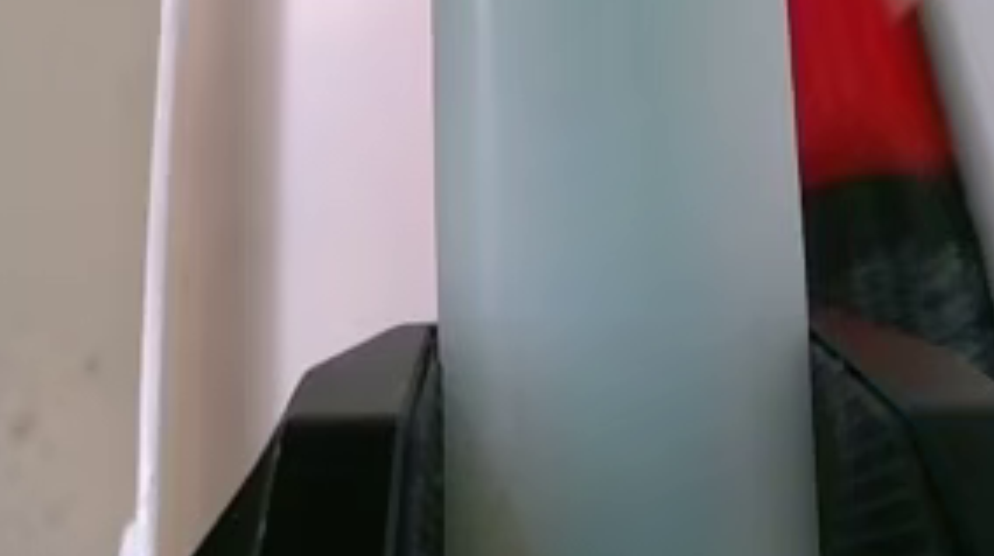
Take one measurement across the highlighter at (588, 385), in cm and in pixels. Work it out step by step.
True size: about 2.3 cm
Edge pixels: (445, 392), (809, 376)
Apparent size = sqrt((809 - 445)^2 + (392 - 376)^2) = 364 px
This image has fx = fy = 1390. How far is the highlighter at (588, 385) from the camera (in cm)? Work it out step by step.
Distance = focal length * true size / apparent size = 1390 * 2.3 / 364 = 8.8 cm
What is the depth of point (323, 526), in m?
0.070
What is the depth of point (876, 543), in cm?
7.5
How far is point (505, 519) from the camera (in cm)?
8.6
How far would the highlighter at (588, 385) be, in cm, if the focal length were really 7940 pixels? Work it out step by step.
Distance = focal length * true size / apparent size = 7940 * 2.3 / 364 = 50.2 cm
